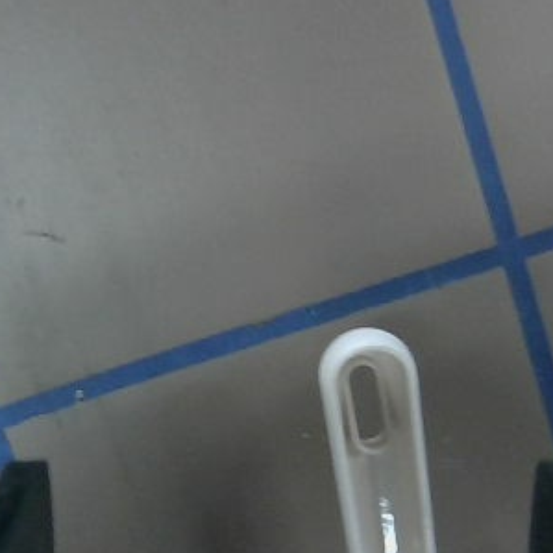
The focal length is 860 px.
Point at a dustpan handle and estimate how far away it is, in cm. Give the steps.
Location: (383, 485)
Endpoints: (337, 484), (427, 470)
Size in pixels = sqrt((427 - 337)^2 + (484 - 470)^2) = 91 px
Real size ≈ 3.9 cm
Distance from the camera = focal length * real size / size in pixels = 860 * 3.9 / 91 = 36.9 cm
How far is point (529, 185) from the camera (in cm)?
36.5
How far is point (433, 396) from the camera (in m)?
0.369
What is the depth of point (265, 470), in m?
0.368
